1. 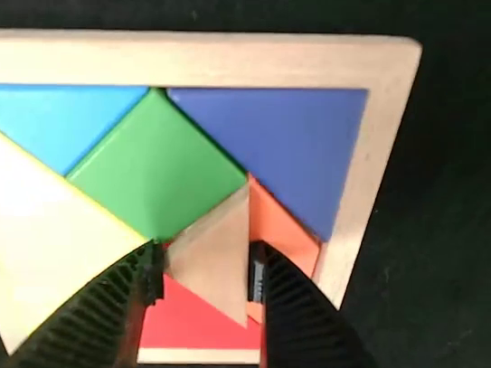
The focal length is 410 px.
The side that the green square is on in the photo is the left.
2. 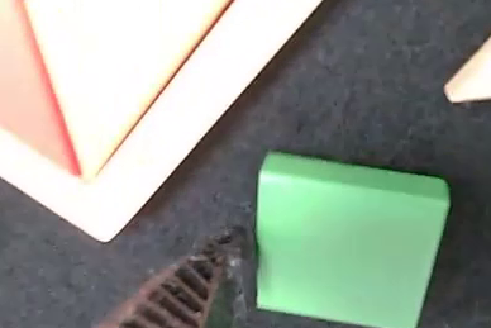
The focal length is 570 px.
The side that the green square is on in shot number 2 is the right.
